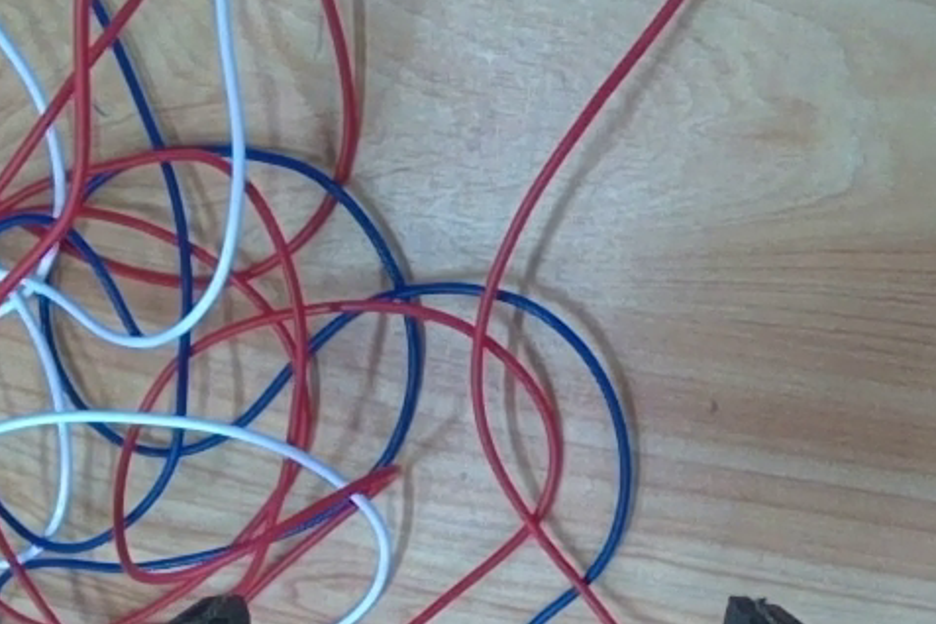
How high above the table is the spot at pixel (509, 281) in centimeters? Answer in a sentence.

Measured up from the table, the spot at pixel (509, 281) is at 0.0 centimetres.

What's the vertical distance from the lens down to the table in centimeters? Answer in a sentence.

The lens's height over the table is 19.7 centimetres.

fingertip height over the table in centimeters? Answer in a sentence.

The tool tip's height over the table is 7.1 centimetres.

